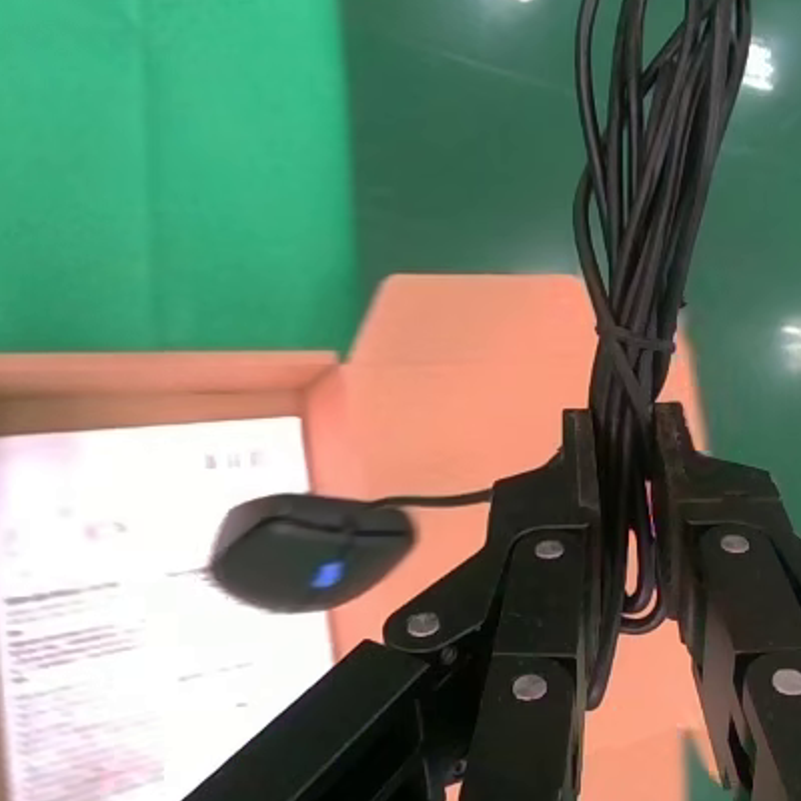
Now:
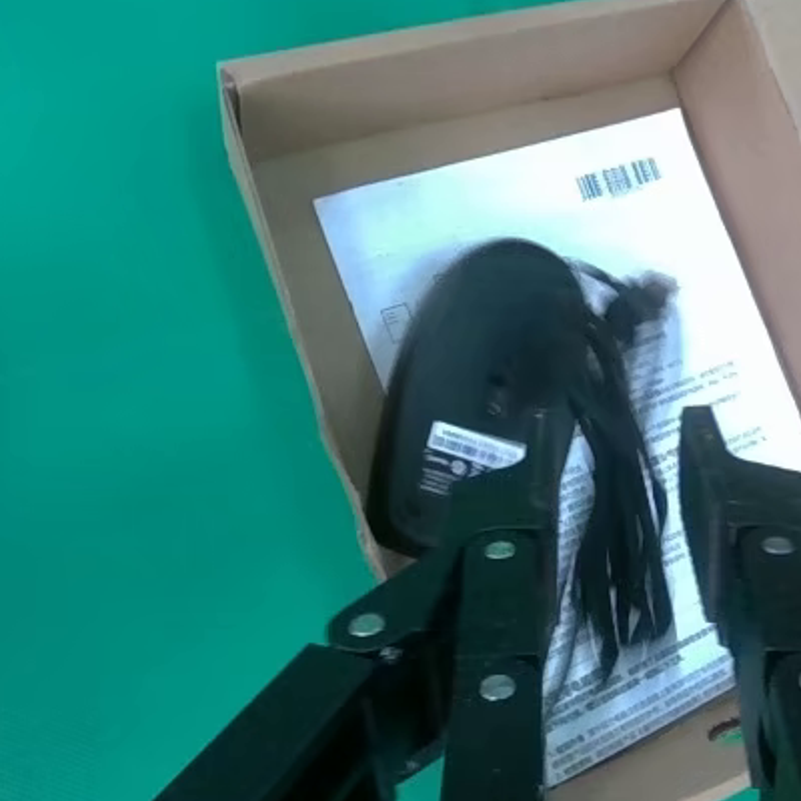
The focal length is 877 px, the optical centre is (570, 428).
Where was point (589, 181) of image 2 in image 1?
[210, 458]
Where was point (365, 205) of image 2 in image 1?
[19, 447]
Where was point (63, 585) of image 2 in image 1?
out of view
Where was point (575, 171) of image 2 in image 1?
[202, 450]
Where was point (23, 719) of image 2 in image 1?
out of view
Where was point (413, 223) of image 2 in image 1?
[56, 468]
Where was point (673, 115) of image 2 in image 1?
[292, 419]
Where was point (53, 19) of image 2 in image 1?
out of view
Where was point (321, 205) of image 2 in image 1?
out of view
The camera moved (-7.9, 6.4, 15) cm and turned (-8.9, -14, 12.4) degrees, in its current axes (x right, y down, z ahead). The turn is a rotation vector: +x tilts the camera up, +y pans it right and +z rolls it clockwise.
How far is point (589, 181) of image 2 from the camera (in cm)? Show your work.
Match in image 1: (210, 458)
Lens distortion: small
Without the rotation = (210, 458) rotated by (8.9, 14, -12.4) degrees = (440, 374)
Parallax in y = 374 - 181 = 193 px
Pixels from centre = 374 - 428 = -54 px
Depth = (focal length * move down - pixels from centre * move ahead) / parallax = (877 * 6.4 - (-54) * 15) / 193 = (5612.8 - (-810)) / 193 = 6422.8 / 193 = 33.3 cm
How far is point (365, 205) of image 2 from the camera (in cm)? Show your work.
Match in image 1: (19, 447)
Lens distortion: small
Without the rotation = (19, 447) rotated by (8.9, 14, -12.4) degrees = (283, 400)
Parallax in y = 400 - 205 = 195 px
Pixels from centre = 400 - 428 = -28 px
Depth = (focal length * move down - pixels from centre * move ahead) / parallax = (877 * 6.4 - (-28) * 15) / 195 = (5612.8 - (-420)) / 195 = 6032.8 / 195 = 30.9 cm
